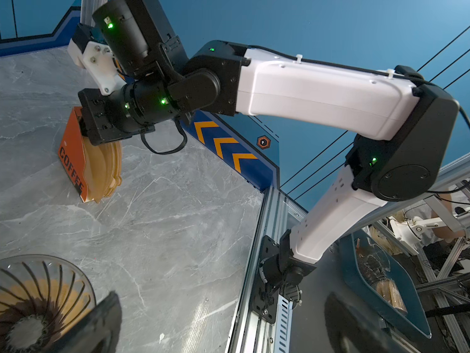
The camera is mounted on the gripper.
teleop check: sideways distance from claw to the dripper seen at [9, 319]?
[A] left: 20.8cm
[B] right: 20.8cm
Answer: [A]
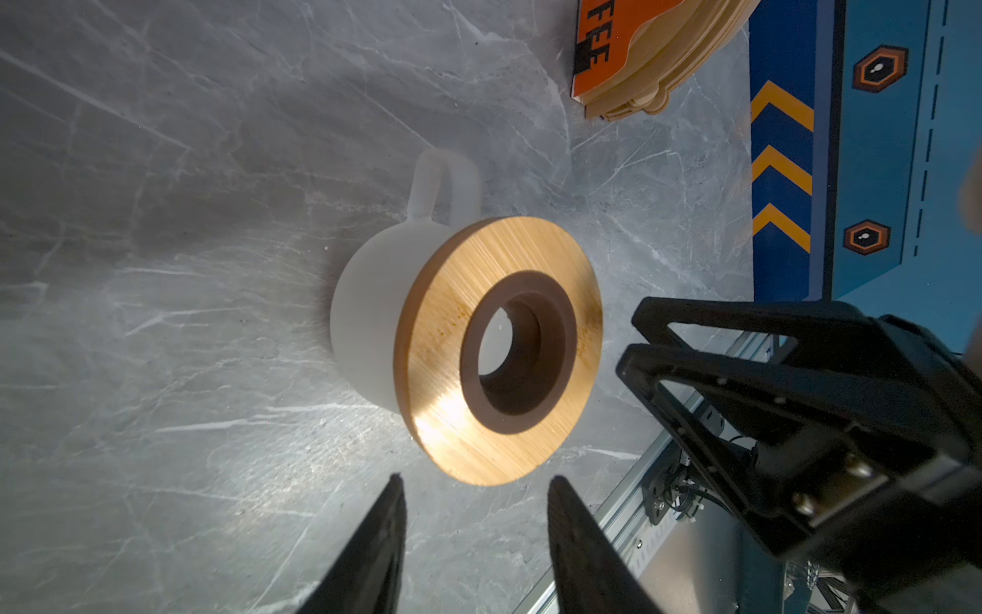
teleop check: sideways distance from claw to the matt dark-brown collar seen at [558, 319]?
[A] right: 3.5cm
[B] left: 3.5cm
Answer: [A]
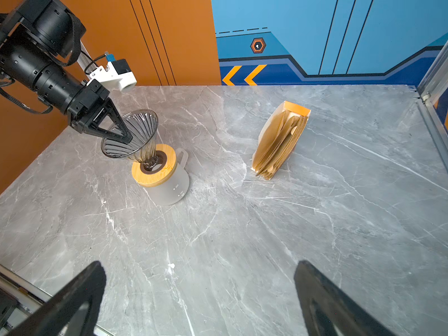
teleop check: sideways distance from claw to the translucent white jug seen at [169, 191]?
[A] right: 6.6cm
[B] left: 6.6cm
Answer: [B]
